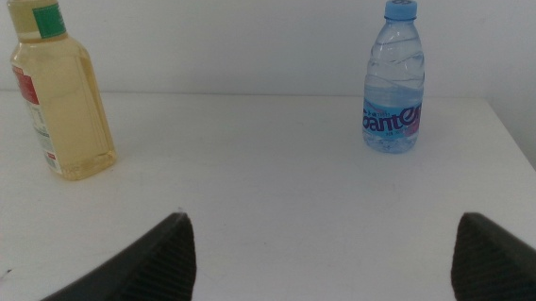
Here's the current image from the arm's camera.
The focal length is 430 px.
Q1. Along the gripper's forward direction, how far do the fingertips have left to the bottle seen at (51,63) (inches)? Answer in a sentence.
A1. Counting only the direction the gripper points, the bottle seen at (51,63) is ahead of the jaw tips by 11.3 in.

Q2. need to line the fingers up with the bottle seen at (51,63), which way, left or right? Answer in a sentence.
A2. Relative to my fingers, the bottle seen at (51,63) is on my left.

